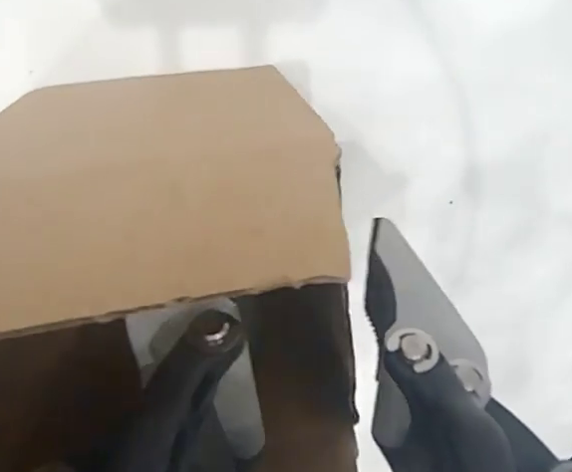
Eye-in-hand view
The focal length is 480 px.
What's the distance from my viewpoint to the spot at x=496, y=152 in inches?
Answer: 7.2
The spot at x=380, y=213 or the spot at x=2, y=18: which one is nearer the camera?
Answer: spot at x=2, y=18
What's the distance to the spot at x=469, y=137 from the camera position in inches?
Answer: 7.0
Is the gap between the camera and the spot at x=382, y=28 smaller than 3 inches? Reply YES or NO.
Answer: NO.
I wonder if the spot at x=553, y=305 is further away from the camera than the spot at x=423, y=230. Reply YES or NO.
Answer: YES.
